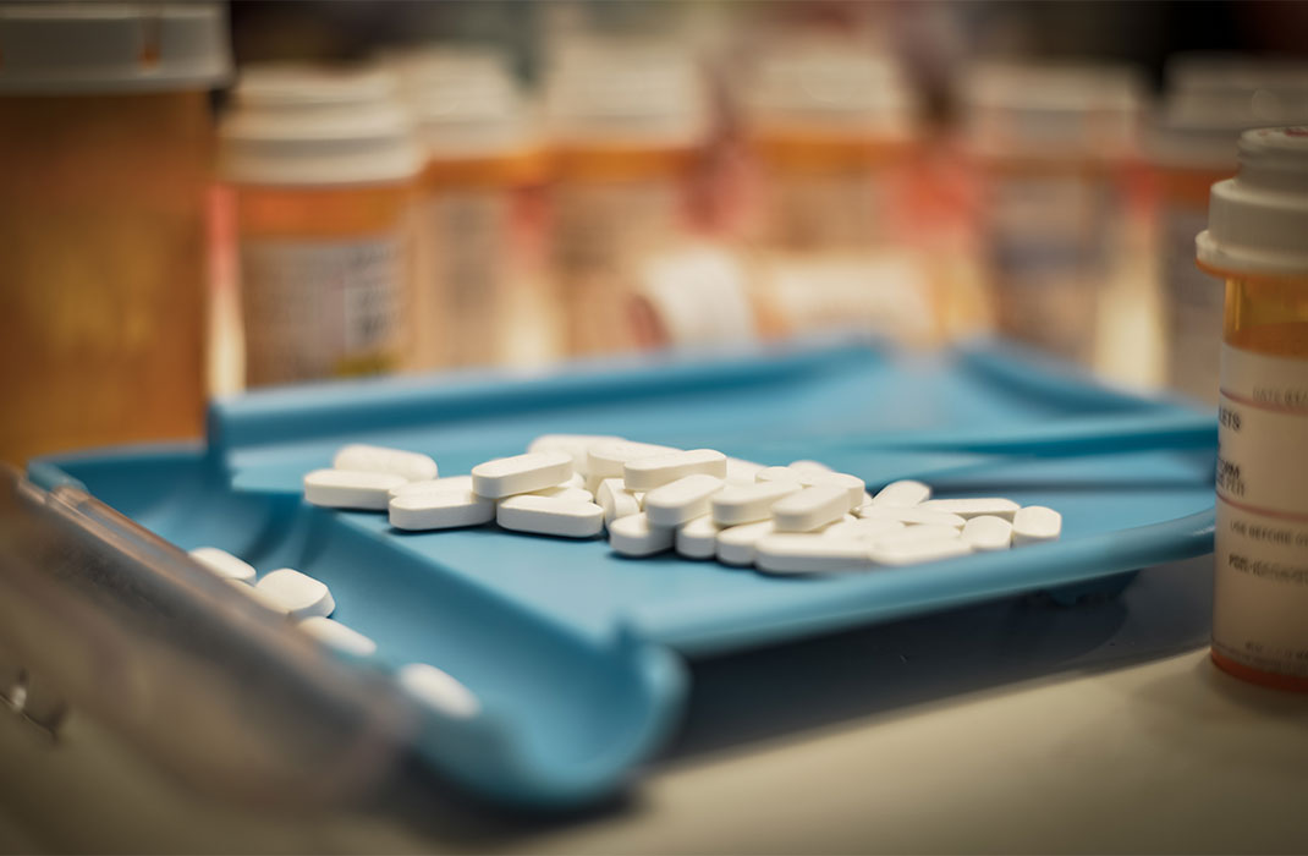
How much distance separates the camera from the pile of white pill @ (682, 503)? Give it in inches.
I'd say 13.3 inches.

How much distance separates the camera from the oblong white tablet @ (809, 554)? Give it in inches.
I'd say 12.9 inches.

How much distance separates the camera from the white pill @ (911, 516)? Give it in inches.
I'd say 13.7 inches.

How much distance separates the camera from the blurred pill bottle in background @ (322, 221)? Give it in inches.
I'd say 18.1 inches.

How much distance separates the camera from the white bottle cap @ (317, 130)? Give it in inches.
I'd say 18.0 inches.

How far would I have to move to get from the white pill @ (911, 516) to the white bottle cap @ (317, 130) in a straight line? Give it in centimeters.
I get 17.5 centimeters.

